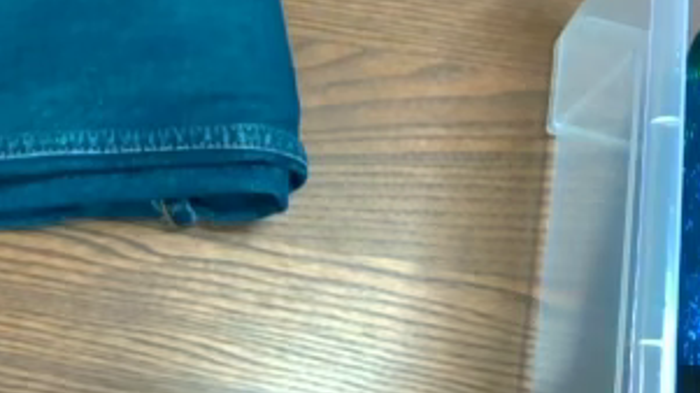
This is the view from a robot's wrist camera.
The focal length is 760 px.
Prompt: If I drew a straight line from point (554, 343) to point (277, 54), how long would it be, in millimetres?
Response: 186 mm

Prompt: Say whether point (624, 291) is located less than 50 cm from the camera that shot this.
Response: Yes

